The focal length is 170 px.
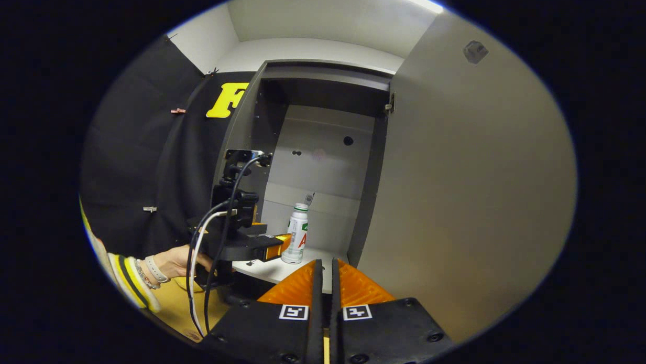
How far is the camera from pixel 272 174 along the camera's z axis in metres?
0.581

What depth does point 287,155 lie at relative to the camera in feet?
1.953

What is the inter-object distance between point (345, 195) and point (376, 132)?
268 millimetres

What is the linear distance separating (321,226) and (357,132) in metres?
0.414

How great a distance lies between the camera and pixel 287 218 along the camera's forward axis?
554mm

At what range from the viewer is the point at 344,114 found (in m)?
0.621

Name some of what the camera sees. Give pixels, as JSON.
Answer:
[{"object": "bottle", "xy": [295, 234]}, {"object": "wooden table", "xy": [174, 307]}, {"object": "open cabinet door", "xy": [462, 191]}]

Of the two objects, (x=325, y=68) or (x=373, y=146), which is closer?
(x=325, y=68)

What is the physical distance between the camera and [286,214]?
21.89 inches

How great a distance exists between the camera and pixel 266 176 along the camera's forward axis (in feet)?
1.862

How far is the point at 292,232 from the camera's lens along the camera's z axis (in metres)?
0.425

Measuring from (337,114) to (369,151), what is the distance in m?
0.217

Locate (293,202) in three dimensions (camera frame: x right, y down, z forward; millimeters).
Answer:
(-100, 80, 561)

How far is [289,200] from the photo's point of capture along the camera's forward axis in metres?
0.563

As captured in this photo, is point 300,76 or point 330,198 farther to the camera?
point 330,198

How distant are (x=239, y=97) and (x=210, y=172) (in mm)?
491

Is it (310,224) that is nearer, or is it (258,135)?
(258,135)

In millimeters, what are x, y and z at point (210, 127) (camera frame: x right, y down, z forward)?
(-616, -339, 722)
